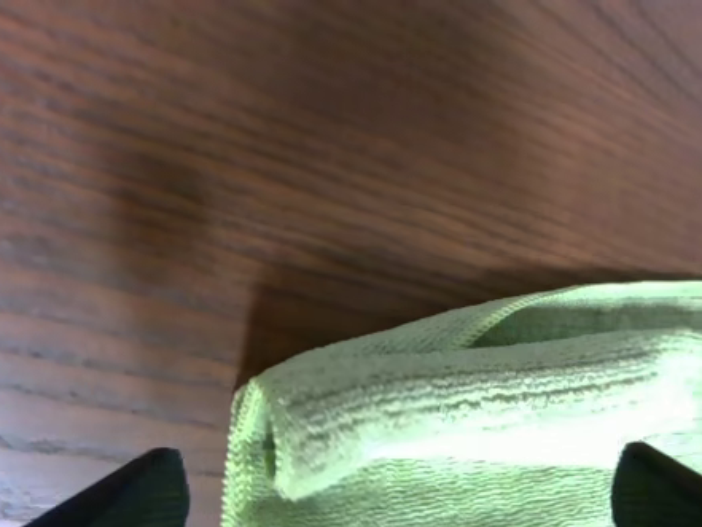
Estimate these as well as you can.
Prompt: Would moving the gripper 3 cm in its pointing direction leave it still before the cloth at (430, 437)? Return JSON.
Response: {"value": true}

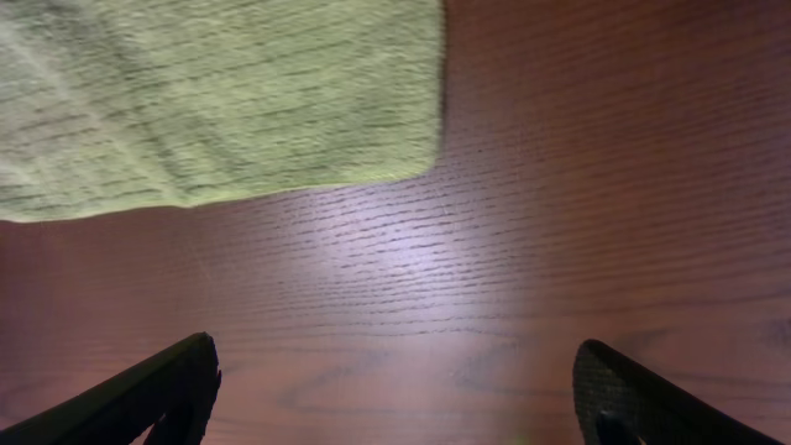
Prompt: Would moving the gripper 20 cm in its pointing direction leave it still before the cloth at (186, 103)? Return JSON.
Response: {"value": false}

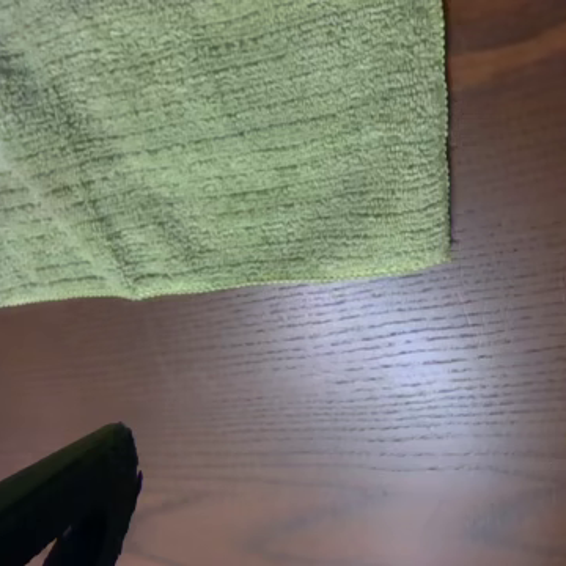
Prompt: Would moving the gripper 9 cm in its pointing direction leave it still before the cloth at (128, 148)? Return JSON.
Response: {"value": true}

